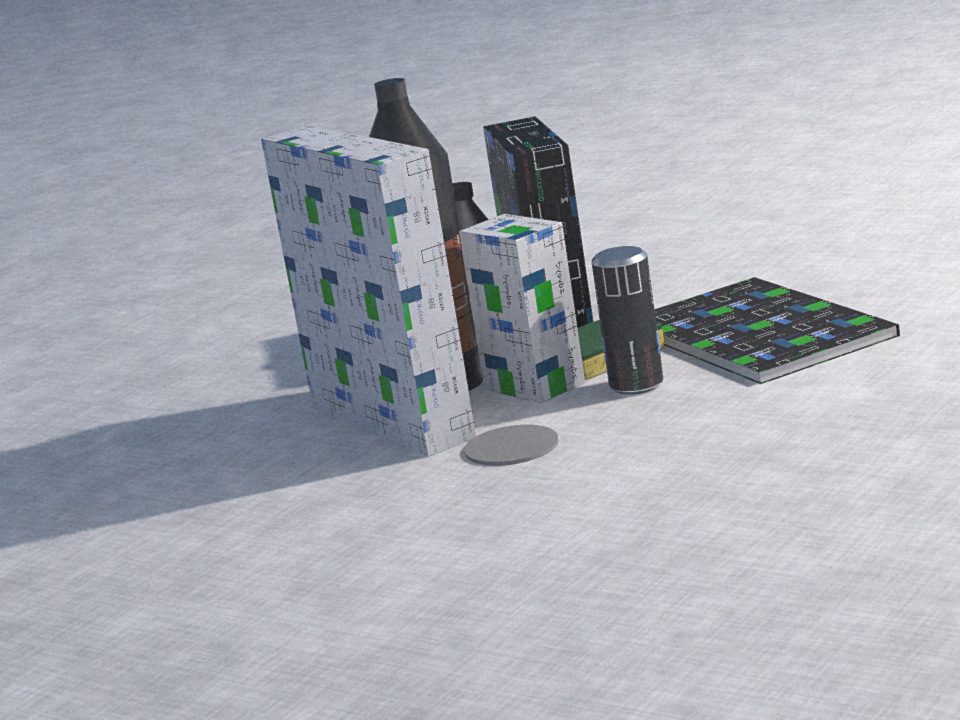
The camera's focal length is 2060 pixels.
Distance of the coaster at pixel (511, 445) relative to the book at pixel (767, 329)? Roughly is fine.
1 ft
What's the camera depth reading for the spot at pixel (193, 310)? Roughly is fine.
8 ft
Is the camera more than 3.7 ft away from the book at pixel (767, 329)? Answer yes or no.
Yes
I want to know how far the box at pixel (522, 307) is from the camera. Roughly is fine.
6 ft
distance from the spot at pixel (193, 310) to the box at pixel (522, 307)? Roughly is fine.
2 ft
